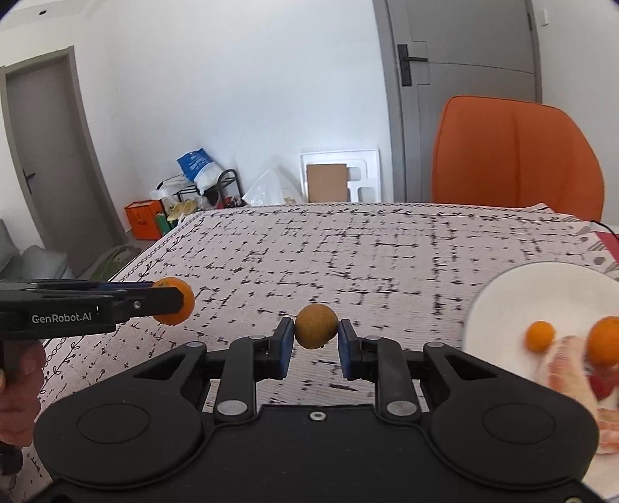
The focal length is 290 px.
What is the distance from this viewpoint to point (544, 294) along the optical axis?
0.613ft

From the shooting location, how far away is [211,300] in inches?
11.27

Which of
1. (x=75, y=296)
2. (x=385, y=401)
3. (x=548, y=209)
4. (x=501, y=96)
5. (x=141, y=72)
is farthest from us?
(x=141, y=72)

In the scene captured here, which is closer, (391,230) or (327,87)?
(391,230)

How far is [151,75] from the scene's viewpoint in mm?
1563

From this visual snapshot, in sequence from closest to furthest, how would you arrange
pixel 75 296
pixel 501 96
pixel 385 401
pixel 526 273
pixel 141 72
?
1. pixel 385 401
2. pixel 75 296
3. pixel 526 273
4. pixel 501 96
5. pixel 141 72

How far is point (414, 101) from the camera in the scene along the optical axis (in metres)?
1.307

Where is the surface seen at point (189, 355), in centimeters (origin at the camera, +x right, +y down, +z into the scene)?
(-3.9, 3.1, 7.9)

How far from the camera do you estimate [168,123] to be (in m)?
1.769

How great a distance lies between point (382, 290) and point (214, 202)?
6.010ft

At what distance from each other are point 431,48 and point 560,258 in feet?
4.602

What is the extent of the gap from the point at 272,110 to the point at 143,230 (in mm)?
1592

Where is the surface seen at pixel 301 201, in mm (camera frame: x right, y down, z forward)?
(-92, -312, 1656)

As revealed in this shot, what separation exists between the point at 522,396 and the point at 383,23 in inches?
64.68

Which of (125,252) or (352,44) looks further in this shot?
(125,252)

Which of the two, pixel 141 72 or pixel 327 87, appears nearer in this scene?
pixel 327 87

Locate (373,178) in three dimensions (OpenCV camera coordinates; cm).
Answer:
(31.6, -43.7, 159.6)

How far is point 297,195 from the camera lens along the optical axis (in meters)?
1.660

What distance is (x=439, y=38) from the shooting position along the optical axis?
1.064m

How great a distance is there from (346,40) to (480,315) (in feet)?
5.182

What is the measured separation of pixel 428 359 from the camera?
8.1 cm

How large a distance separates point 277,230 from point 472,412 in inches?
14.63

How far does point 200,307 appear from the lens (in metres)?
0.280
